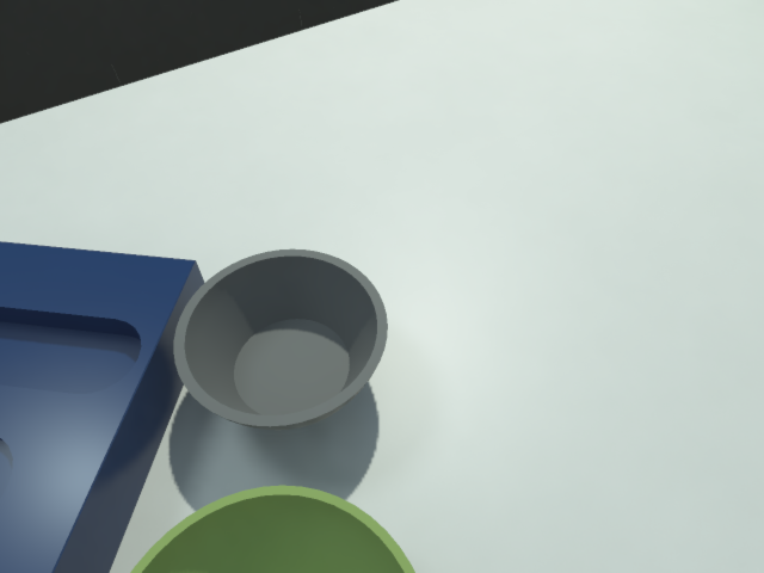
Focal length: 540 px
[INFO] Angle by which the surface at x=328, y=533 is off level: 57°
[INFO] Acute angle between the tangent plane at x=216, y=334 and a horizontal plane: 66°
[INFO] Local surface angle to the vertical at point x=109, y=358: 90°
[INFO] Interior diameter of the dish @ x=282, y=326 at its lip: 8.2 cm
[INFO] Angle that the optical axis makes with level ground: 51°
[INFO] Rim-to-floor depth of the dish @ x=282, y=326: 3.3 cm
